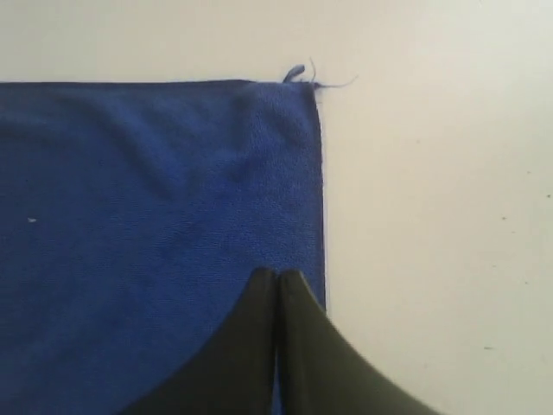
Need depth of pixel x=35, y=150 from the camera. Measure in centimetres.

Depth: 29.7 centimetres.

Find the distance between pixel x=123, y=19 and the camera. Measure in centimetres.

I'd estimate 31.9 centimetres.

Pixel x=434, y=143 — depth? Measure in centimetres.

Somewhere near 30.5 centimetres.

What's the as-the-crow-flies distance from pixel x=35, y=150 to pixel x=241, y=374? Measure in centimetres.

Straight line: 28.5 centimetres.

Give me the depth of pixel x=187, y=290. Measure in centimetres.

It's 28.3 centimetres away.

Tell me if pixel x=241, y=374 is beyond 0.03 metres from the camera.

Yes

